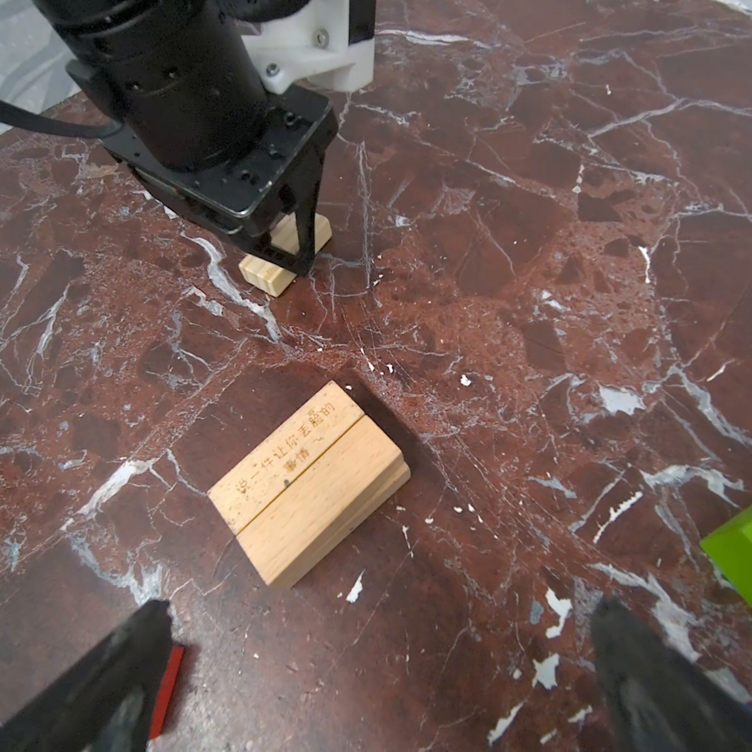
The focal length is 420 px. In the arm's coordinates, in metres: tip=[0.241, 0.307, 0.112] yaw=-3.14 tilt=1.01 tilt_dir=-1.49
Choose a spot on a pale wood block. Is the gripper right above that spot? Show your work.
Pale wood block: at (306, 434)
Going straight down, the gripper lands at: (402, 634)
Error right in the image ≈ -0.040 m
Error up in the image ≈ 0.076 m
Image right, in the arm's axes = (cos(yaw), sin(yaw)) = (cos(-3.14), sin(-3.14)) = (-1.000, -0.002)
Image up, in the arm's axes = (-sin(yaw), cos(yaw)) = (0.002, -1.000)
Move = error right · image right + error up · image up = -0.040 · (-1.000, -0.002) + 0.076 · (0.002, -1.000) = (0.040, -0.076) m
New position = tip + move = (0.241, 0.307) + (0.040, -0.076) = (0.281, 0.231) m
Distance to move = √(0.040² + (-0.076)²) = 0.086 m
Lined up (within 0.02 m)? 0.086 ≥ 0.02, so no
